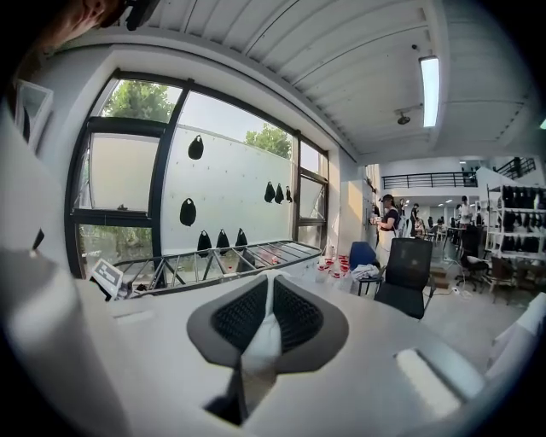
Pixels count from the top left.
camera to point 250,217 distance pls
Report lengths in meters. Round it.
Around 1.51 meters

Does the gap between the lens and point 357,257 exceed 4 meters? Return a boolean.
False

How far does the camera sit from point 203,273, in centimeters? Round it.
Around 118 centimeters

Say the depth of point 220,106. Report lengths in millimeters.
Around 1199 millimeters

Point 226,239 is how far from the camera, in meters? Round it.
Around 1.30 meters

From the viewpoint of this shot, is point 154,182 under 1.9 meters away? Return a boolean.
True

